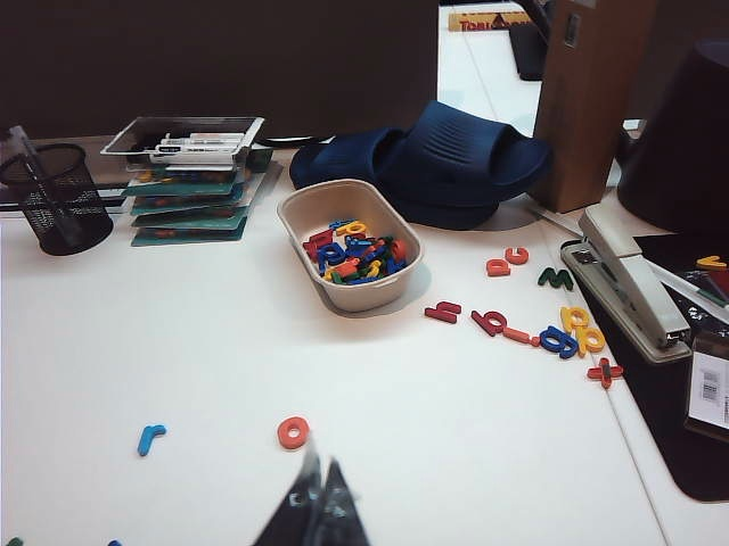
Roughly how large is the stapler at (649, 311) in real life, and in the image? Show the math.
Actual size ≈ 14.4 cm
Edge pixels: (582, 231), (687, 356)
Size in the image = sqrt((687 - 582)^2 + (356 - 231)^2) = 163 px
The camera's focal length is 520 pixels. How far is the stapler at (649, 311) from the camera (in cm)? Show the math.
Depth = focal length * actual size / size in the image = 520 * 14.4 / 163 = 45.9 cm
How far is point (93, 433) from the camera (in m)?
0.418
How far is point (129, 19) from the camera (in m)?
0.644
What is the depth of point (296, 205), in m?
0.588
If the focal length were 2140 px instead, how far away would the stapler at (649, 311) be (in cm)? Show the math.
Depth = focal length * actual size / size in the image = 2140 * 14.4 / 163 = 189.1 cm
